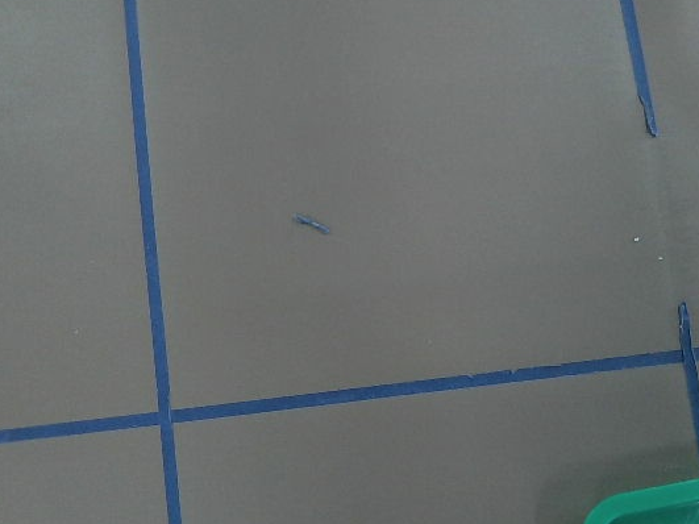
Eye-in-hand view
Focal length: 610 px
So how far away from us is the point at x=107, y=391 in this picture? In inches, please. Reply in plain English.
From the lens, the point at x=107, y=391 is about 18.4 in away.
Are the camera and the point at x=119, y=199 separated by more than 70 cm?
No
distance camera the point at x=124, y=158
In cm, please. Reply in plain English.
The point at x=124, y=158 lies at roughly 48.7 cm from the camera.
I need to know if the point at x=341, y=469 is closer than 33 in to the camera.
Yes
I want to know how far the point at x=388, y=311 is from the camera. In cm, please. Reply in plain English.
Along the camera's viewing axis, the point at x=388, y=311 is 47.1 cm out.
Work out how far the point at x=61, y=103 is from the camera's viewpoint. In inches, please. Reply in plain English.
The distance between the lens and the point at x=61, y=103 is 19.4 in.
